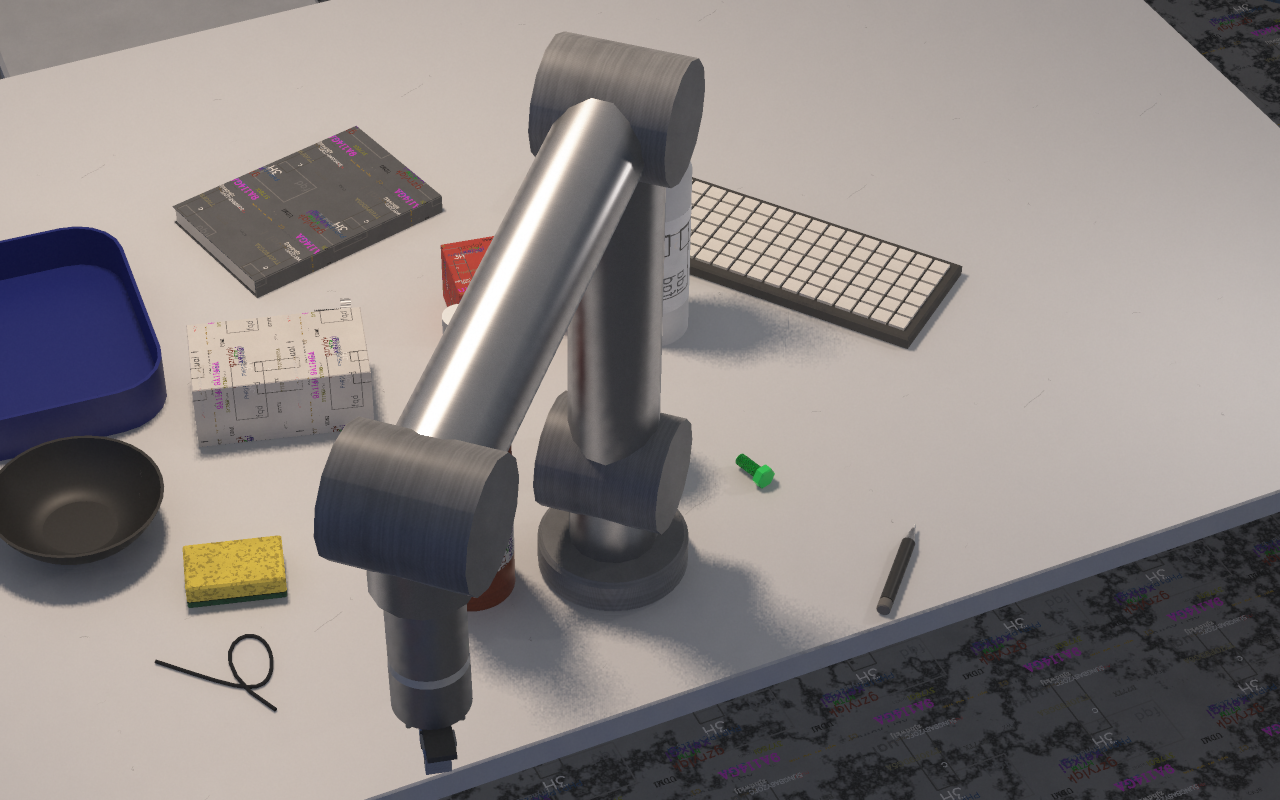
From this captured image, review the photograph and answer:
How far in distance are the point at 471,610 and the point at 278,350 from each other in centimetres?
33.0

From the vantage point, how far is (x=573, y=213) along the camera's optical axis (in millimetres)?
2007

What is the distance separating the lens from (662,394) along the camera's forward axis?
2.61 m

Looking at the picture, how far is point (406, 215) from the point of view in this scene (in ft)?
9.12

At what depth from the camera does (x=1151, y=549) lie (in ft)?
8.15

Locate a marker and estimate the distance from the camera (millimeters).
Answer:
(896, 573), 2414 millimeters

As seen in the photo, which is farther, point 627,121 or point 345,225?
point 345,225

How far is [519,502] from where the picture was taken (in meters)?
2.49

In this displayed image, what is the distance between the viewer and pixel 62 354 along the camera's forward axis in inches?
103.77

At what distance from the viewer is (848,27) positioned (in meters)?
3.07

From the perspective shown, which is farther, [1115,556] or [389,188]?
[389,188]

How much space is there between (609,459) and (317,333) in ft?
1.27

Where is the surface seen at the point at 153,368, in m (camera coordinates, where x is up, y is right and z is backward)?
(0.029, -0.448, -2.553)

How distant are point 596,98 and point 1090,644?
1.68m

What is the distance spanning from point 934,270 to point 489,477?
988mm

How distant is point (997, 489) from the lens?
251.3cm

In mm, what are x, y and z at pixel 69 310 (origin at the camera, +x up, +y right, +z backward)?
(87, -553, -2685)

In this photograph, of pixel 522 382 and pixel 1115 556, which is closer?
pixel 522 382

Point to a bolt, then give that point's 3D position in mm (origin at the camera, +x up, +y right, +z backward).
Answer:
(756, 470), at (-64, 105, -2503)
